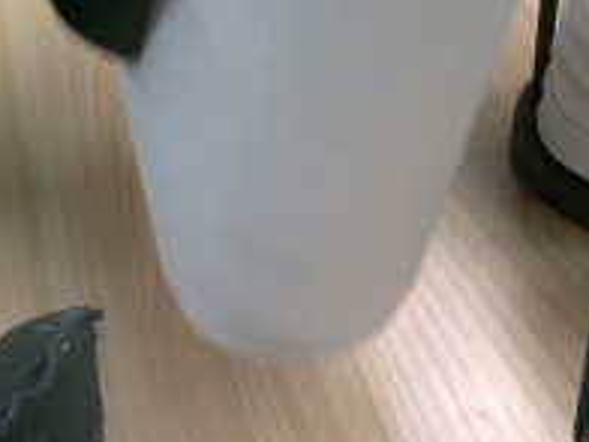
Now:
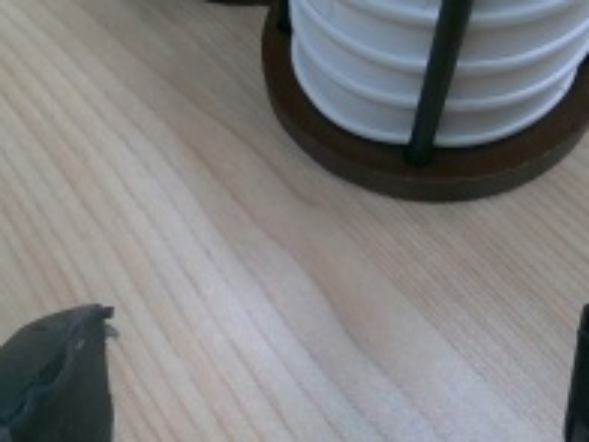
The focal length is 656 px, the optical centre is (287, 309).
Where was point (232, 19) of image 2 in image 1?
out of view
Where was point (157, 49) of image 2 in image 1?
[542, 271]
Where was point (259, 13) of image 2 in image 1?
out of view
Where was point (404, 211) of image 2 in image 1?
out of view
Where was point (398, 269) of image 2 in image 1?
out of view
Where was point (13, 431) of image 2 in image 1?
on the gripper
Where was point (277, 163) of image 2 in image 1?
out of view
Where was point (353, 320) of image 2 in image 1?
out of view
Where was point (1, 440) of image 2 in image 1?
on the gripper
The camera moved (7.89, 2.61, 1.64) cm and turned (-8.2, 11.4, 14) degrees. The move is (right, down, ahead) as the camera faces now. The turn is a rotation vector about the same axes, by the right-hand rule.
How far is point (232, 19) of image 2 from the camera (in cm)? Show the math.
Same point in image 1: out of view, so can't triangulate
Depth by eye ≈ 22.8 cm
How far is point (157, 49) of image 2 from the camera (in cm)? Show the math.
Same point in image 1: (542, 271)
Lens distortion: small
With the camera's turn undone = (542, 271) rotated by (8.2, -11.4, -14) degrees = (379, 137)
Disparity in x = 379 - 157 = 222 px
Pixels from centre = 379 - 287 = 92 px
Depth = (focal length · move right - pixels from centre · move ahead) / disparity = (656 · 7.89 - 92 · 1.64) / 222 = (5175.84 - 150.88) / 222 = 5024.96 / 222 = 22.6 cm
